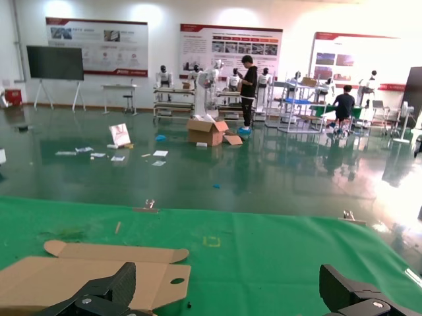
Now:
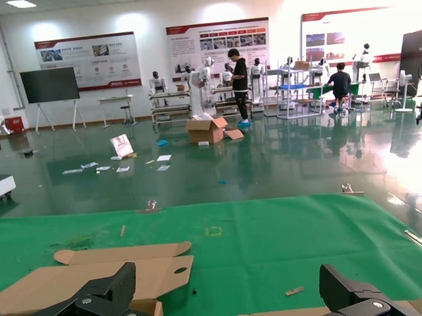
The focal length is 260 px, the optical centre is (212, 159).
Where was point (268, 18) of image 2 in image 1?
[282, 30]
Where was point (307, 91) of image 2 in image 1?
[310, 107]
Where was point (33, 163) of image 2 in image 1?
[26, 139]
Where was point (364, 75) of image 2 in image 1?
[367, 100]
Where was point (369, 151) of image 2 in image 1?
[362, 176]
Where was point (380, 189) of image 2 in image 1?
[370, 216]
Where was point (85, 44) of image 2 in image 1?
[97, 27]
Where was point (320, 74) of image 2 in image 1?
[325, 93]
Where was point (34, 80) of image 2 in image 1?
[40, 55]
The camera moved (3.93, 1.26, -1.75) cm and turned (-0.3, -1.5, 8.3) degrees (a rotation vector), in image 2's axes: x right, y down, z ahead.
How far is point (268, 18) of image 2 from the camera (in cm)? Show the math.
In image 1: (282, 30)
Lens distortion: small
Corrected for the turn = (282, 30) rotated by (0.3, 1.5, -8.3) degrees = (270, 18)
Disparity in x = 270 - 268 = 2 px, too small to triangulate
Estimated depth ~ 548.0 cm
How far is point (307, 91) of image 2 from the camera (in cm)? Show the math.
In image 1: (310, 107)
Lens distortion: small
Corrected for the turn = (310, 107) rotated by (0.3, 1.5, -8.3) degrees = (309, 91)
Disparity in x = 309 - 307 = 2 px, too small to triangulate
Estimated depth ~ 582.8 cm
